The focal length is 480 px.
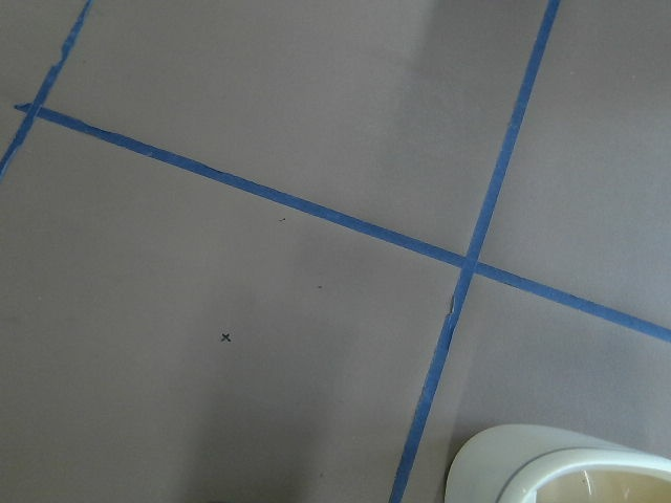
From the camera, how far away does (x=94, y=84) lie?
17.08 inches

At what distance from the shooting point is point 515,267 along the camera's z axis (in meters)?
0.404

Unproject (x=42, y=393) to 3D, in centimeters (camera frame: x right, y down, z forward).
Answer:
(-23.2, 11.4, 38.2)

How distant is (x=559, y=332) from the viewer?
1.293 feet

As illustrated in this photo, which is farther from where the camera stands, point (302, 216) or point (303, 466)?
point (302, 216)

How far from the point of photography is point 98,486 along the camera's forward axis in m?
0.369

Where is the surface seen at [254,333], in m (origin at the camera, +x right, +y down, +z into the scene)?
(-0.067, 0.068, 0.392)

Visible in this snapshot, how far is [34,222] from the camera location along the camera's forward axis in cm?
40.8

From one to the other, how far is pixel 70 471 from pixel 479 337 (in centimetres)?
33.6

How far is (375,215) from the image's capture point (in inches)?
16.20

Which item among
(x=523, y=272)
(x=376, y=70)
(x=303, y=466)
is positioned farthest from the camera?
(x=376, y=70)

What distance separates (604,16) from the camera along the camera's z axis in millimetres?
450

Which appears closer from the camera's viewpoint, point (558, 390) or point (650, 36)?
point (558, 390)

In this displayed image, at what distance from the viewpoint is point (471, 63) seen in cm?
44.0

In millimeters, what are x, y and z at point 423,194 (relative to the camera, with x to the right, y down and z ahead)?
(74, -48, 416)

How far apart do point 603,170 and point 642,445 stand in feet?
0.746

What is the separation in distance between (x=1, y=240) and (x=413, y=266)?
1.134ft

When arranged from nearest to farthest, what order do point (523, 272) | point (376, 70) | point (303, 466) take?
point (303, 466) → point (523, 272) → point (376, 70)

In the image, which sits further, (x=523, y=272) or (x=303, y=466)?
(x=523, y=272)

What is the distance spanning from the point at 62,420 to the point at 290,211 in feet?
0.802

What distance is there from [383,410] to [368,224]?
5.93 inches

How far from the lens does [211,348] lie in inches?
15.35

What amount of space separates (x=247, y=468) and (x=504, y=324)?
23.3 cm
